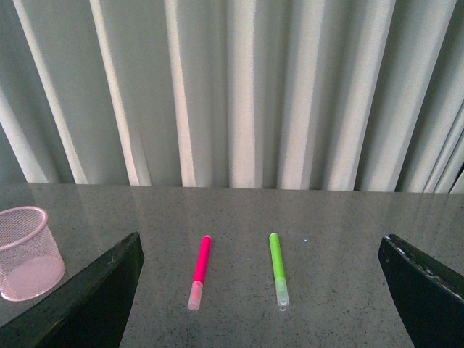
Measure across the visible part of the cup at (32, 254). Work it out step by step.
Actual size ≈ 12.6 cm
Edges: (32, 206), (32, 298)
Size in the image = 298 - 206 = 92 px
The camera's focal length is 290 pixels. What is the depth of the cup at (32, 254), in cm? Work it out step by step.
Distance = focal length · actual size / size in the image = 290 · 12.6 / 92 = 39.7 cm
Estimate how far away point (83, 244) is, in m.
0.50
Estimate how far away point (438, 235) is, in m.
0.51
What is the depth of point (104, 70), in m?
0.57
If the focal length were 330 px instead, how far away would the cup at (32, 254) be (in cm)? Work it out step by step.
Distance = focal length · actual size / size in the image = 330 · 12.6 / 92 = 45.2 cm
